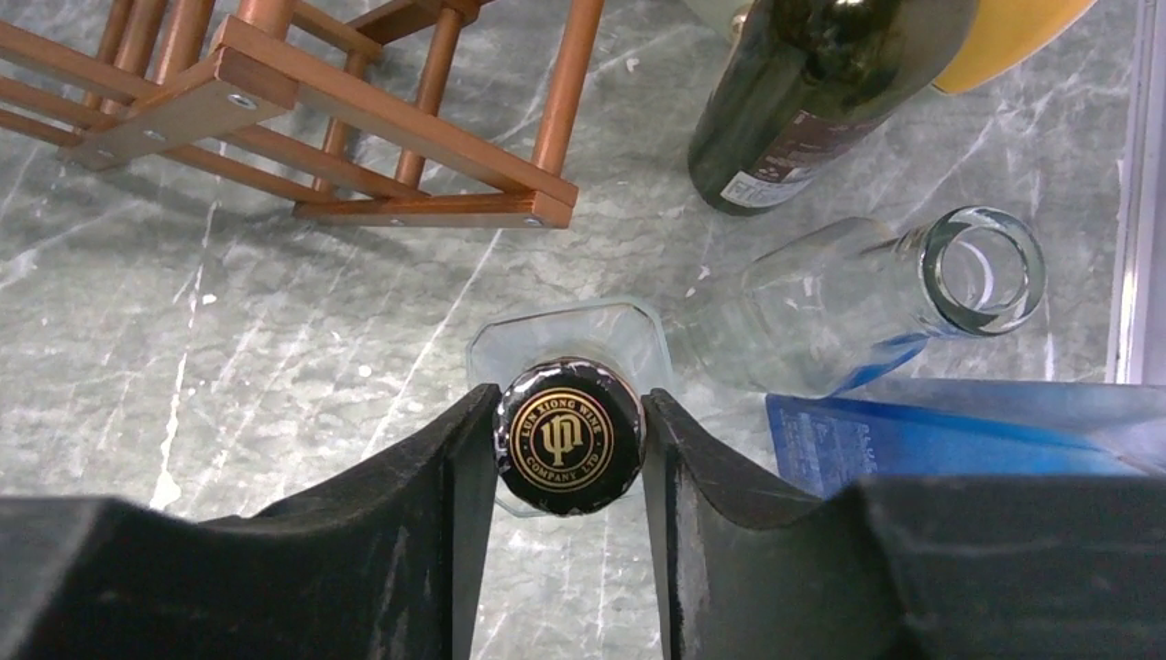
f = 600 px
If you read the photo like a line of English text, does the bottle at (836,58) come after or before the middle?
After

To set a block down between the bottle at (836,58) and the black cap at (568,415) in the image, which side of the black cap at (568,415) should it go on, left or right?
Right

